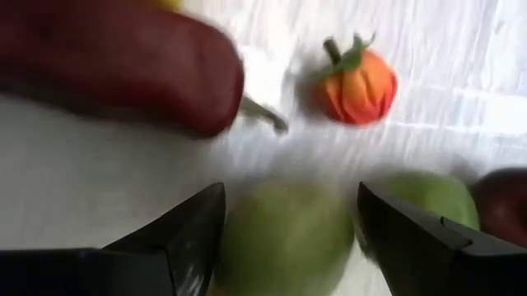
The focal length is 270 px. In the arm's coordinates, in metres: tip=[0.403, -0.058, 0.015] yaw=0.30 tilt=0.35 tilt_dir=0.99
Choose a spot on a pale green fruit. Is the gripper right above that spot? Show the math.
Pale green fruit: at (284, 234)
Spot straight below the gripper: (290, 194)
Offset right in the picture ≈ -0.010 m
Offset up in the picture ≈ -0.007 m
Picture right, in the arm's axes = (cos(yaw), sin(yaw)) = (cos(0.30), sin(0.30)) = (0.955, 0.296)
Picture up, in the arm's axes = (-sin(yaw), cos(yaw)) = (-0.296, 0.955)
Move = offset right · picture right + offset up · picture up = -0.010 · (0.955, 0.296) + (-0.007) · (-0.296, 0.955) = (-0.007, -0.010) m
Target = tip + move = (0.403, -0.058) + (-0.007, -0.010) = (0.396, -0.068) m
Distance to move = √((-0.007)² + (-0.010)²) = 0.012 m
Lined up (within 0.02 m)? 0.012 < 0.02, so yes
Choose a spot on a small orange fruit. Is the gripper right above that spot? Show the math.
Small orange fruit: at (360, 85)
Spot straight below the gripper: (290, 194)
Offset right in the picture ≈ 0.023 m
Offset up in the picture ≈ 0.043 m
Picture right, in the arm's axes = (cos(yaw), sin(yaw)) = (cos(0.30), sin(0.30)) = (0.955, 0.296)
Picture up, in the arm's axes = (-sin(yaw), cos(yaw)) = (-0.296, 0.955)
Move = offset right · picture right + offset up · picture up = 0.023 · (0.955, 0.296) + 0.043 · (-0.296, 0.955) = (0.009, 0.048) m
Target = tip + move = (0.403, -0.058) + (0.009, 0.048) = (0.412, -0.010) m
Distance to move = √(0.009² + 0.048²) = 0.049 m
Lined up (within 0.02 m)? 0.049 ≥ 0.02, so no
